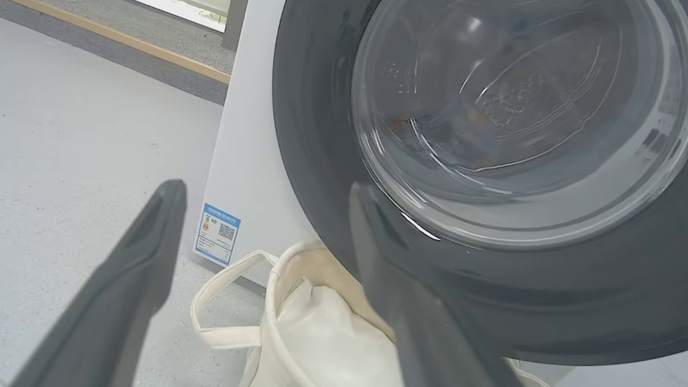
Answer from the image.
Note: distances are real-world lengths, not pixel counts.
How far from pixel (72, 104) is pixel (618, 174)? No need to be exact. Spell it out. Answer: One hundred twenty centimetres
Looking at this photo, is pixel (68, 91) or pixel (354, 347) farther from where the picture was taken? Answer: Pixel (68, 91)
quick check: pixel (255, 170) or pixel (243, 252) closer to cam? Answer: Pixel (255, 170)
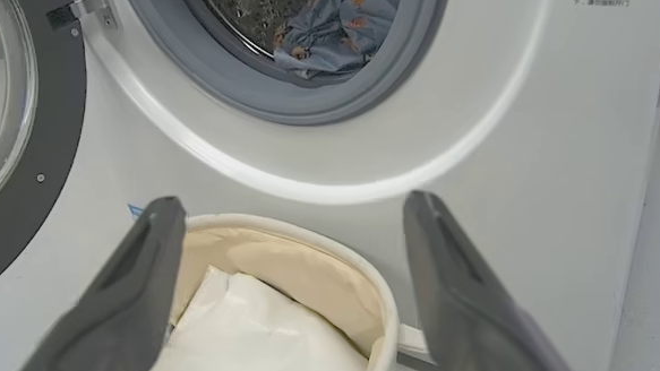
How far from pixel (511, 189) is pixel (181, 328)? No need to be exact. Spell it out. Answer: Thirty-eight centimetres
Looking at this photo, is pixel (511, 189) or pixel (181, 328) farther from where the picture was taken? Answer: Pixel (181, 328)
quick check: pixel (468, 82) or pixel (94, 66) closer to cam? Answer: Pixel (468, 82)
